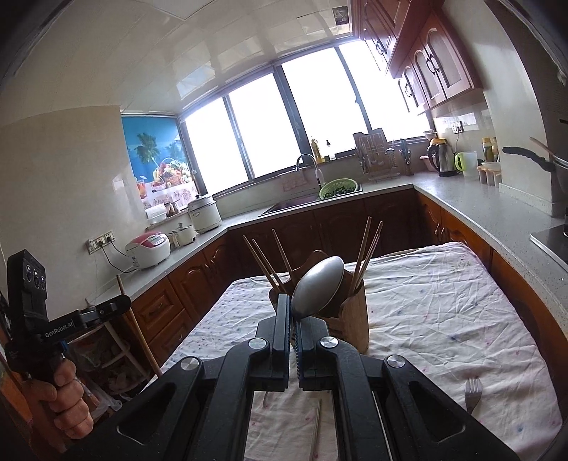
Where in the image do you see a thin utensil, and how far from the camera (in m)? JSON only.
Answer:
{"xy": [315, 428], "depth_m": 0.221}

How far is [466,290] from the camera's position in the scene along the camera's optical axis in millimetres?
343

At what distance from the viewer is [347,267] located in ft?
2.04

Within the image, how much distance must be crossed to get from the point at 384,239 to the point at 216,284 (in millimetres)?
1216

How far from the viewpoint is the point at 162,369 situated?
1.345 ft

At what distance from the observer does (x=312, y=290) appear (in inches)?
4.06

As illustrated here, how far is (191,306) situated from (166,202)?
125.8 cm

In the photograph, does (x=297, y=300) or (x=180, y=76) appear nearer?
(x=297, y=300)

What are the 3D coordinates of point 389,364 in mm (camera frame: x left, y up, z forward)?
(-37, -44, 64)

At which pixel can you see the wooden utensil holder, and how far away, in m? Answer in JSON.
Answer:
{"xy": [349, 319], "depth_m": 0.280}

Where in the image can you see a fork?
[473, 390]

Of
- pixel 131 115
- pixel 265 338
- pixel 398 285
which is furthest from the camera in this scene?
pixel 131 115

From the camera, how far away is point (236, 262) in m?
1.76

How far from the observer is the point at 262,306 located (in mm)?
578

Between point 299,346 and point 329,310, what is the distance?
24.6 centimetres

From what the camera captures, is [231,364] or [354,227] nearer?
[231,364]

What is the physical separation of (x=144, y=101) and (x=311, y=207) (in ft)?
6.48

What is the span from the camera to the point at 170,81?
1.37 meters

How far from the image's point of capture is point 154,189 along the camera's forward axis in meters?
1.82

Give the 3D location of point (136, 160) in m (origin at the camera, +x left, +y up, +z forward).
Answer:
(1.450, 0.797, 1.612)

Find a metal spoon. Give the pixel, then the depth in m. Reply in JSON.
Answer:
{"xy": [320, 285], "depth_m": 0.104}
